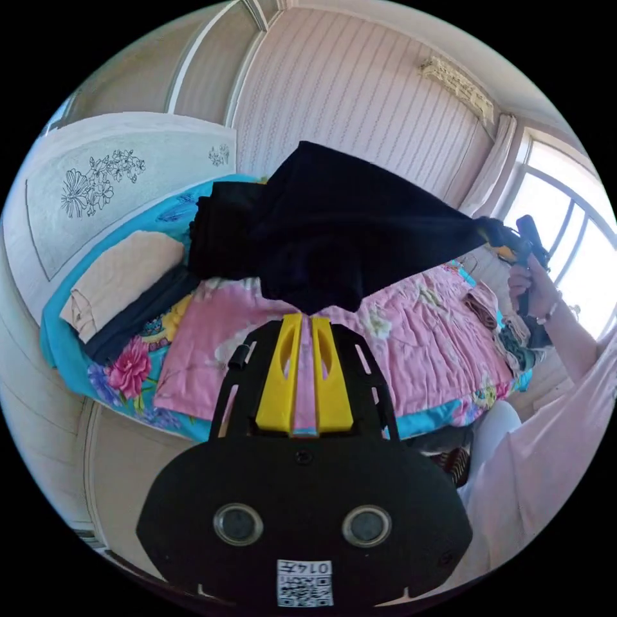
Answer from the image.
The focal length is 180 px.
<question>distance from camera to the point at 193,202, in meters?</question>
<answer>0.747 m</answer>
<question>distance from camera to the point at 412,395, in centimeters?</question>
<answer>32.7 cm</answer>
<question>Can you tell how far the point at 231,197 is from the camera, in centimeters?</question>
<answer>40.5 cm</answer>
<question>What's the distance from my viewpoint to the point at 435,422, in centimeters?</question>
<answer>29.8 cm</answer>
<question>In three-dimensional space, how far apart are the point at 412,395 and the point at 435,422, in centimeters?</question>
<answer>9.8 cm</answer>
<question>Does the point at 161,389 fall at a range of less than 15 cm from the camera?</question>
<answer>Nope</answer>
